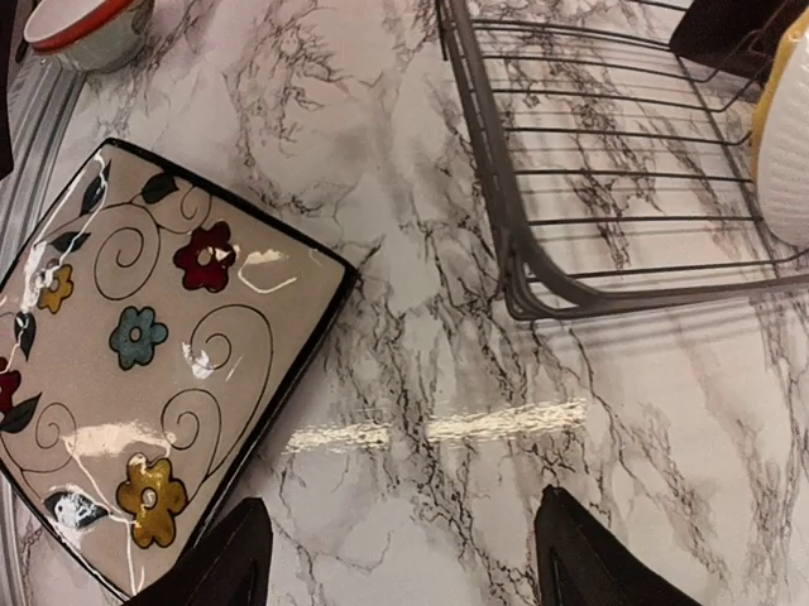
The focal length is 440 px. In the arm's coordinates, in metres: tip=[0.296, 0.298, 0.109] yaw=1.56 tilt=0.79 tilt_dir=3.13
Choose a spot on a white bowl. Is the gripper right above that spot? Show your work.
White bowl: pixel (91, 34)
Going straight down, the gripper lands at: (400, 480)
Gap right in the picture: about -0.220 m
Gap up in the picture: about 0.275 m
Picture right, in the arm's axes = (cos(yaw), sin(yaw)) = (cos(1.56), sin(1.56)) = (0.011, 1.000)
Picture up, in the arm's axes = (-sin(yaw), cos(yaw)) = (-1.000, 0.011)
Move = gap right * picture right + gap up * picture up = -0.220 * (0.011, 1.000) + 0.275 * (-1.000, 0.011) = (-0.277, -0.217) m
Goal = tip + move = (0.296, 0.298) + (-0.277, -0.217) = (0.019, 0.081) m
Distance to move = sqrt((-0.277)^2 + (-0.217)^2) = 0.352 m
Lined up (within 0.02 m)? 0.352 >= 0.02, so no
